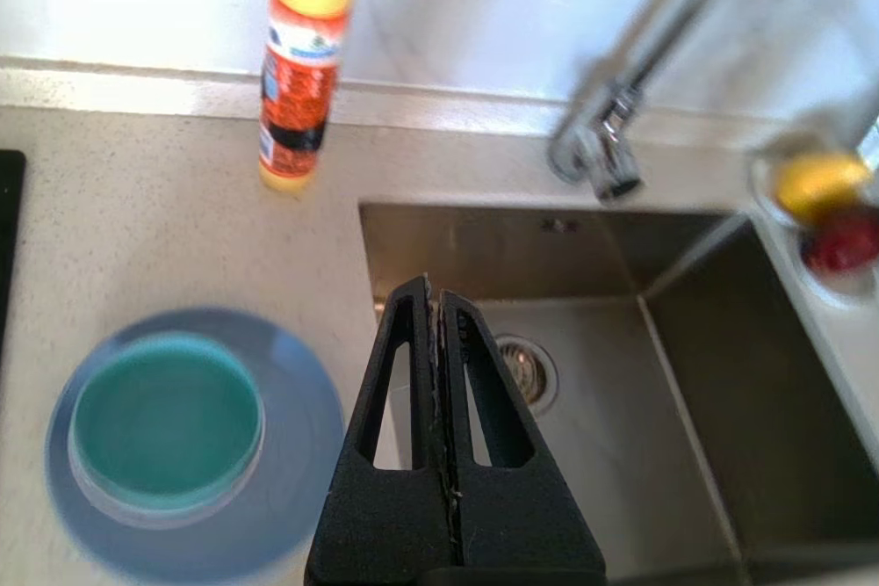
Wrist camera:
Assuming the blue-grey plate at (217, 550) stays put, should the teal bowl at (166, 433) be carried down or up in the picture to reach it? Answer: down
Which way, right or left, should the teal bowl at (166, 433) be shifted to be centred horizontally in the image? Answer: right
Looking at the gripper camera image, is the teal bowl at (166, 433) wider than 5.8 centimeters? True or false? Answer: true
